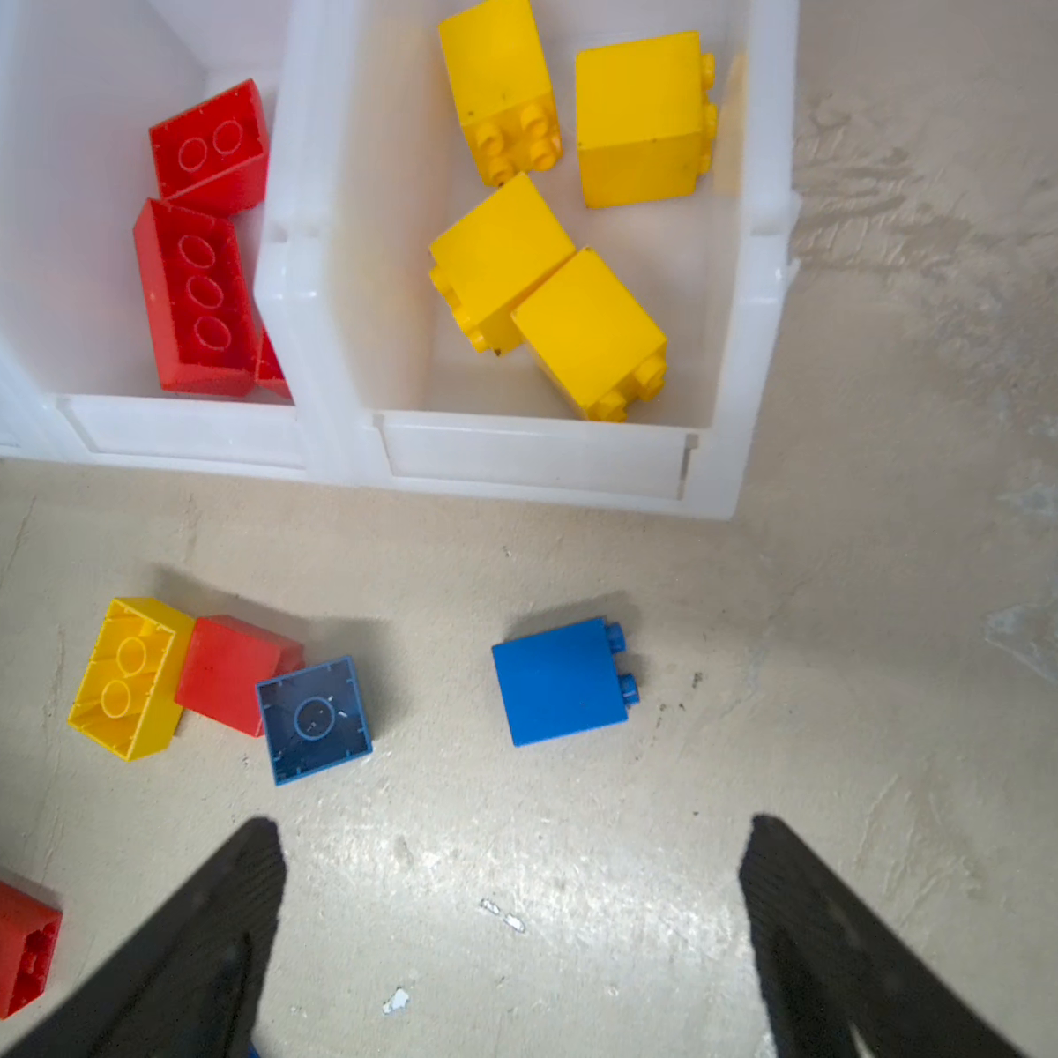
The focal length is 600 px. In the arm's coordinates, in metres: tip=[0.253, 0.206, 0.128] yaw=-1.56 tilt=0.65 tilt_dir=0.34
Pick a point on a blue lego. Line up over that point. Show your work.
Blue lego: at (561, 681)
Where the gripper would land: (582, 736)
Offset right in the picture: about -0.006 m
Offset up in the picture: about 0.016 m
Picture right, in the arm's axes = (cos(yaw), sin(yaw)) = (cos(-1.56), sin(-1.56)) = (0.011, -1.000)
Picture up, in the arm's axes = (-sin(yaw), cos(yaw)) = (1.000, 0.011)
Move = offset right * picture right + offset up * picture up = -0.006 * (0.011, -1.000) + 0.016 * (1.000, 0.011) = (0.016, 0.006) m
New position = tip + move = (0.253, 0.206) + (0.016, 0.006) = (0.269, 0.212) m
Length of the move = sqrt(0.016^2 + 0.006^2) = 0.017 m
Lined up before the move (within 0.02 m)? 0.017 < 0.02, so yes
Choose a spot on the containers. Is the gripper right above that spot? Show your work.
Containers: at (528, 459)
Where the gripper would land: (582, 736)
Offset right in the picture: about -0.010 m
Offset up in the picture: about 0.079 m
Picture right, in the arm's axes = (cos(yaw), sin(yaw)) = (cos(-1.56), sin(-1.56)) = (0.011, -1.000)
Picture up, in the arm's axes = (-sin(yaw), cos(yaw)) = (1.000, 0.011)
Move = offset right * picture right + offset up * picture up = -0.010 * (0.011, -1.000) + 0.079 * (1.000, 0.011) = (0.079, 0.011) m
New position = tip + move = (0.253, 0.206) + (0.079, 0.011) = (0.332, 0.217) m
Length of the move = sqrt(0.079^2 + 0.011^2) = 0.080 m
Lined up (within 0.02 m)? 0.080 >= 0.02, so no
